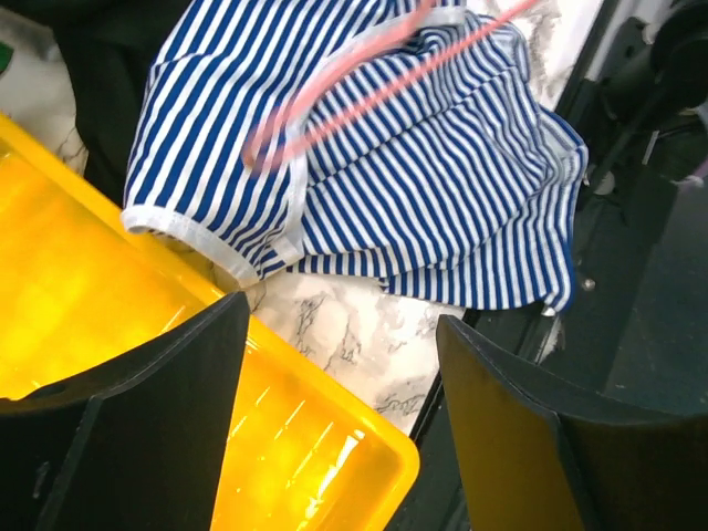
**When the black garment at pixel 108,39 is dragged toward the photo's centre, which side of it leads, left or right? Format: JSON**
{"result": "right"}

**If an object sitting exactly at the photo's centre swapped places with the black garment at pixel 108,39, which way would that object move, left or right? Format: JSON**
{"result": "left"}

